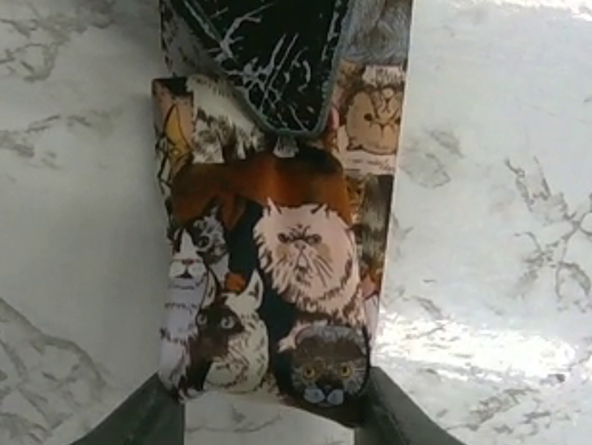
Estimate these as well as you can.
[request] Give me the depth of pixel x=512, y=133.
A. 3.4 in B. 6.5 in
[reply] B. 6.5 in
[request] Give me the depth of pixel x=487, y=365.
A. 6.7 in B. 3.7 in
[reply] A. 6.7 in
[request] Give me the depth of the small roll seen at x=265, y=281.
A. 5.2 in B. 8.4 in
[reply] A. 5.2 in
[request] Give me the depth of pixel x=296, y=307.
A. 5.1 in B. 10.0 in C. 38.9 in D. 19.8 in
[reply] A. 5.1 in
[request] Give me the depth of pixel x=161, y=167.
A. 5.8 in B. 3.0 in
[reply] A. 5.8 in
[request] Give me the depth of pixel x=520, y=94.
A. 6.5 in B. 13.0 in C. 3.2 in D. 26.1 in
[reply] A. 6.5 in
